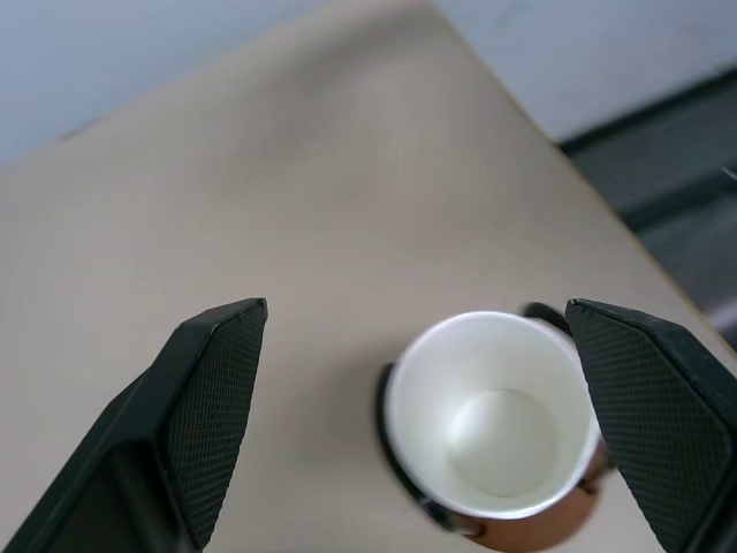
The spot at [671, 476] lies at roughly 6.8 cm from the camera.
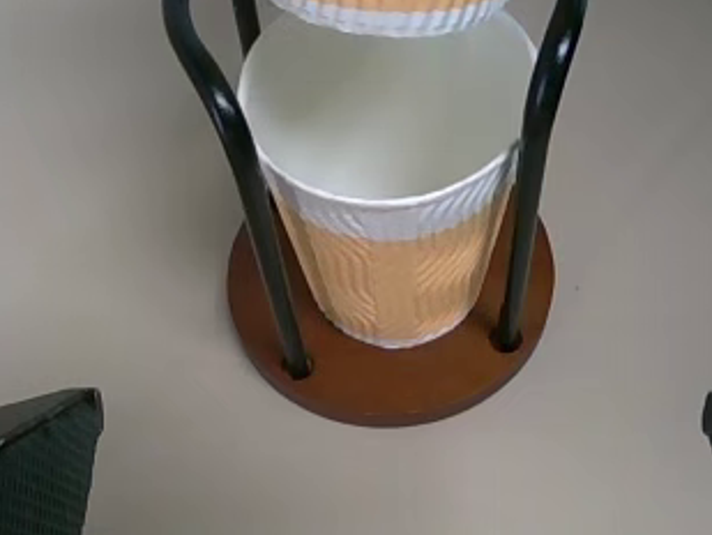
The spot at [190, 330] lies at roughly 29.7 cm from the camera.
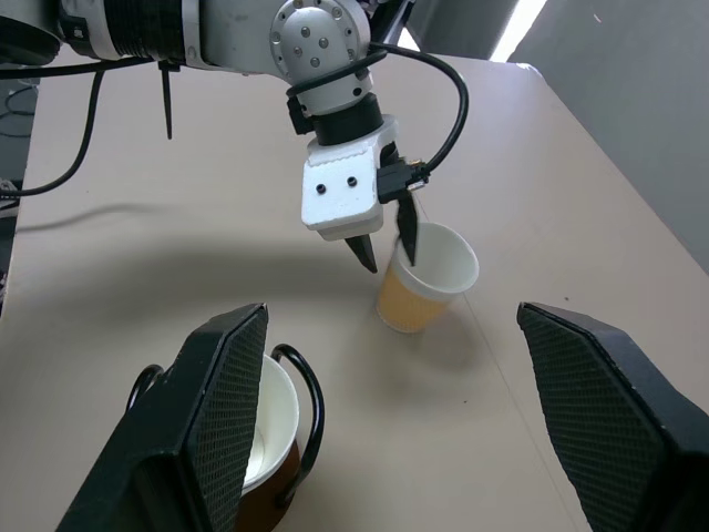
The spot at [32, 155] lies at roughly 41.2 cm from the camera.
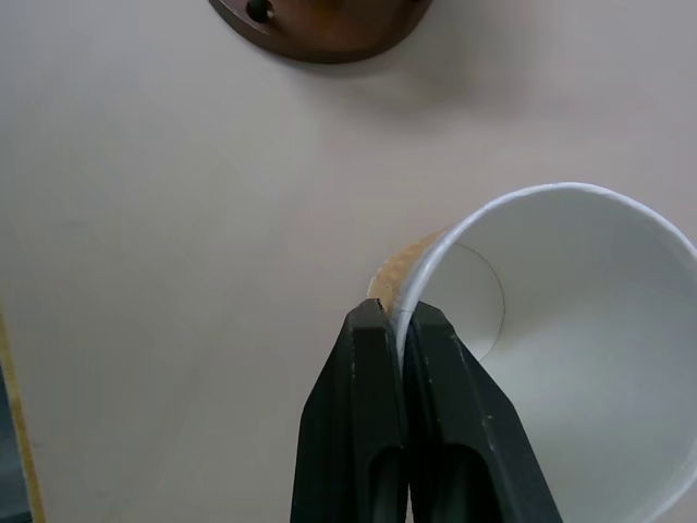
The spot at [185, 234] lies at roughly 16.3 cm from the camera.
